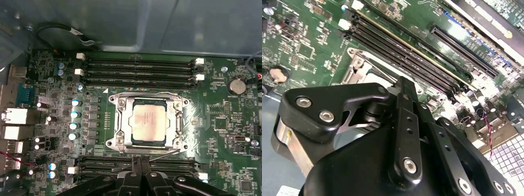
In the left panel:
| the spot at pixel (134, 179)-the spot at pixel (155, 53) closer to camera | the spot at pixel (134, 179) |
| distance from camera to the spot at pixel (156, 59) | 8.4 in |
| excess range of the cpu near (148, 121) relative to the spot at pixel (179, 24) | 1.7 in |
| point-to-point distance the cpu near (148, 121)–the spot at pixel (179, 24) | 4.3 in |
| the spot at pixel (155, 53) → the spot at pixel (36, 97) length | 6.5 in |
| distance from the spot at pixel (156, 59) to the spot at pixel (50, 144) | 6.6 in |
